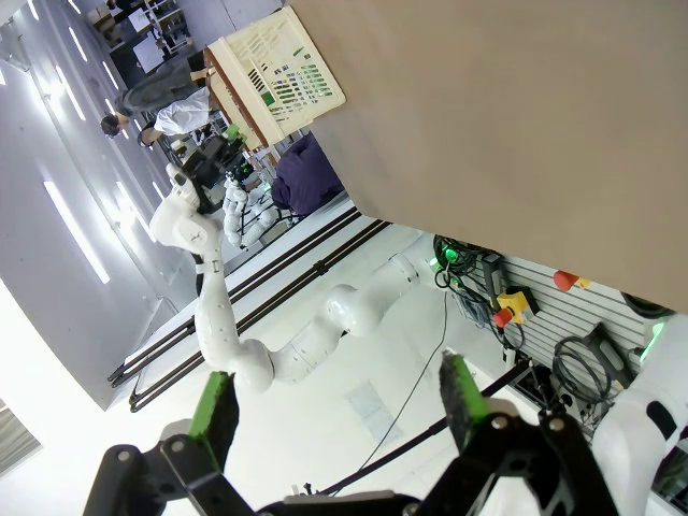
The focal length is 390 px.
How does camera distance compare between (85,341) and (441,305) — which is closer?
(441,305)

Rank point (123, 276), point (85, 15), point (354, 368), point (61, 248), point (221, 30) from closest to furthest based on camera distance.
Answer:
point (354, 368), point (61, 248), point (123, 276), point (221, 30), point (85, 15)

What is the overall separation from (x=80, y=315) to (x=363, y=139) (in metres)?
2.55

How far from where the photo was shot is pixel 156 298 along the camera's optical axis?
12.877 ft

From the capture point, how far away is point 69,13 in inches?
229.35

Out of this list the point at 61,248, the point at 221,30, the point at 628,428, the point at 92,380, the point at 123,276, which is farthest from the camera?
the point at 221,30

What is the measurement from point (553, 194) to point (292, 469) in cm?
135.1

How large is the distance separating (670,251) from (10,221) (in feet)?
10.58

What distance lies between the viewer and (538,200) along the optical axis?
454 mm

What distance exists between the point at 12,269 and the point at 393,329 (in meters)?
2.35

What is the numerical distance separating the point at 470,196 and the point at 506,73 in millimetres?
259

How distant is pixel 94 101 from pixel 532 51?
758.0 cm

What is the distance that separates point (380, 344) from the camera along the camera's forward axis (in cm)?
148.1

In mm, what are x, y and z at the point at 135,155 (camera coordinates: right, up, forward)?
(-4076, 2195, 6654)

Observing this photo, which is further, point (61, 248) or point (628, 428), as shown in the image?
point (61, 248)

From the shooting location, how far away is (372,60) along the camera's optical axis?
1.933 ft

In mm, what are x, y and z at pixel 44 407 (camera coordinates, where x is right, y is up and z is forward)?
(-1718, -815, 1643)

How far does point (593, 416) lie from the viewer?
84.2 cm

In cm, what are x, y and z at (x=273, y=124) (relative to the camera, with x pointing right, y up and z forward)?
(-14.3, 29.4, 75.3)

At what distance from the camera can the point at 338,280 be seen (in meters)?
1.74

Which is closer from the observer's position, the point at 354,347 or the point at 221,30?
the point at 354,347

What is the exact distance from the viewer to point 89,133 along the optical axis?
4.59 metres

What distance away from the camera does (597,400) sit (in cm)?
77.4
